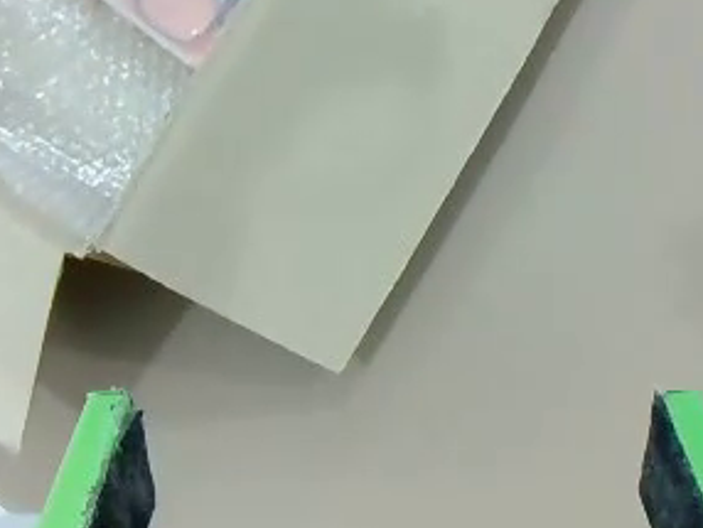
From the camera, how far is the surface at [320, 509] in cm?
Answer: Depth: 43.3 cm.
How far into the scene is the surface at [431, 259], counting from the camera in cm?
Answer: Maybe 43.8 cm.
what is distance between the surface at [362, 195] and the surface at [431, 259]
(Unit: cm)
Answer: That's roughly 5.7 cm.
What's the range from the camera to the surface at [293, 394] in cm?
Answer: 44.3 cm.
